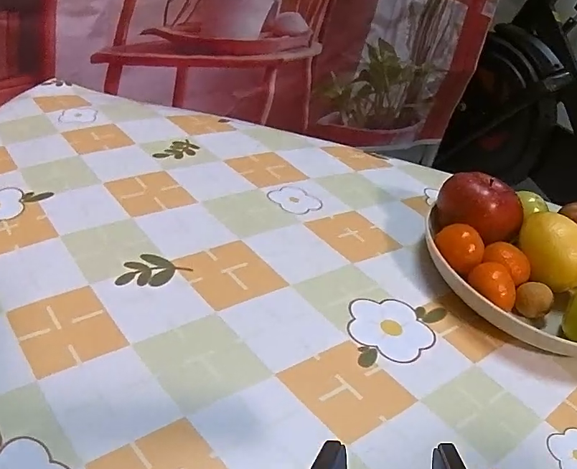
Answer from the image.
1. Tell me which of the exercise bike @ x=574, y=97 and the yellow lemon @ x=555, y=252 sits nearer to the lens. Use a full sentence.
Of the two, the exercise bike @ x=574, y=97 and the yellow lemon @ x=555, y=252, the one nearest the camera is the yellow lemon.
2. what depth is the spot at pixel x=177, y=24 at
Use a full sentence.
The z-distance from the camera to the spot at pixel x=177, y=24 is 32.7in.
3. Give me the depth of the spot at pixel x=151, y=296. Use a full sentence.
The camera is separated from the spot at pixel x=151, y=296 by 12.1in.
4. By what amount is the spot at pixel x=568, y=71 deeper than the spot at pixel x=58, y=396? Use a full sentence.
The depth of the spot at pixel x=568, y=71 exceeds that of the spot at pixel x=58, y=396 by 37.9in.
5. From where the camera stands, is the spot at pixel x=82, y=62 or the spot at pixel x=491, y=219 closer? Use a full sentence.
In the comparison between the spot at pixel x=82, y=62 and the spot at pixel x=491, y=219, the closer to the camera is the spot at pixel x=491, y=219.
6. does the spot at pixel x=270, y=227 exceed 10in in distance from the camera
(yes/no)
Yes.
7. Compute the norm of the vector from the exercise bike @ x=574, y=97 to the yellow lemon @ x=555, y=252. Use a full sentence.
The distance of the exercise bike @ x=574, y=97 from the yellow lemon @ x=555, y=252 is about 41.8in.
8. Estimate the true distance between the spot at pixel x=568, y=71 and the spot at pixel x=177, y=24. Use a full sentence.
The segment joining the spot at pixel x=568, y=71 and the spot at pixel x=177, y=24 has a length of 37.7in.
